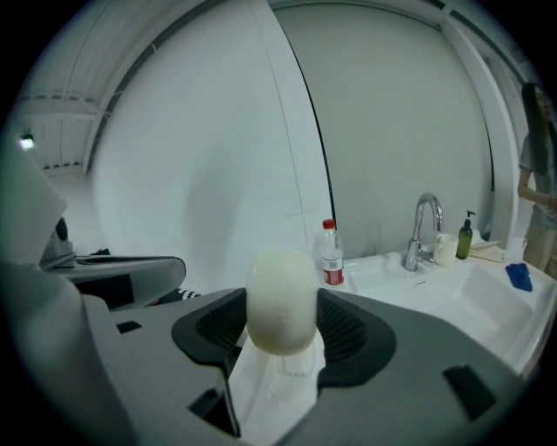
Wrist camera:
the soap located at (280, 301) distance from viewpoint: 85 mm
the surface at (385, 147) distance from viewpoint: 497 mm
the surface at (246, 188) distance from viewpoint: 479 mm
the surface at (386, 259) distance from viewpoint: 422 mm
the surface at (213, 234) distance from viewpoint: 574 mm
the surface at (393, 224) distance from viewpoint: 571 mm
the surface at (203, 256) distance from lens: 631 mm
